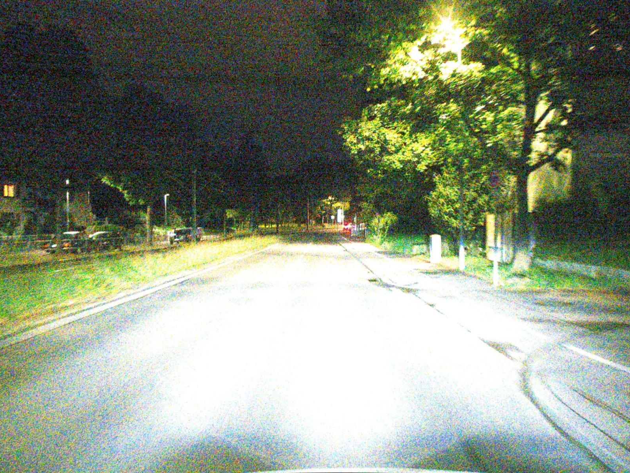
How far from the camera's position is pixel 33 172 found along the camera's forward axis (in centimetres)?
3472

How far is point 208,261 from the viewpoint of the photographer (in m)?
26.3

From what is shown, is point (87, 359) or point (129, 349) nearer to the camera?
point (87, 359)

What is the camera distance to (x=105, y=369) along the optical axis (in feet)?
23.1

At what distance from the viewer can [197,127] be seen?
58.5m

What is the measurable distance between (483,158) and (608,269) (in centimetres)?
493

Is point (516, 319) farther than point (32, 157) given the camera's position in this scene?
No

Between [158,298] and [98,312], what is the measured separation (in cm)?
240

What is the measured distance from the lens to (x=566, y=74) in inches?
560

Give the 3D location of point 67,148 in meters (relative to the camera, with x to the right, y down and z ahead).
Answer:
(-13.33, -4.52, 34.70)

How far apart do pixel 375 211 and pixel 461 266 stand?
31739 millimetres

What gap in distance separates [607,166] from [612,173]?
30 cm

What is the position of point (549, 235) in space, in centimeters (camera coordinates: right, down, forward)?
(786, -2, 2103)

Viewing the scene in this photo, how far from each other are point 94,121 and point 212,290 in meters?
23.7

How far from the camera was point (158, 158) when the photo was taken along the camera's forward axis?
55027mm

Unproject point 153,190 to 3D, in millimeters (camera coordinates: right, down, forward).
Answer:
(-14318, -3854, 57025)

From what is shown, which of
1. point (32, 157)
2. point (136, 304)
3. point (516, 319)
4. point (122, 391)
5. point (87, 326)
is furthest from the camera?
point (32, 157)

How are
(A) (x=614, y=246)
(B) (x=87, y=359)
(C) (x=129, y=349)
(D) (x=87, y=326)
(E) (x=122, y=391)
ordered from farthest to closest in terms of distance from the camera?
(A) (x=614, y=246), (D) (x=87, y=326), (C) (x=129, y=349), (B) (x=87, y=359), (E) (x=122, y=391)

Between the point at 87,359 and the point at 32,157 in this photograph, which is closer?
the point at 87,359

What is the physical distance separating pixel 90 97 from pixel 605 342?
33.1 m

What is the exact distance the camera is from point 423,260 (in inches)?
1034

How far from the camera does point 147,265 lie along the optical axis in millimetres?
18622

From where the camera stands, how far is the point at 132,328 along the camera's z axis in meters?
9.87
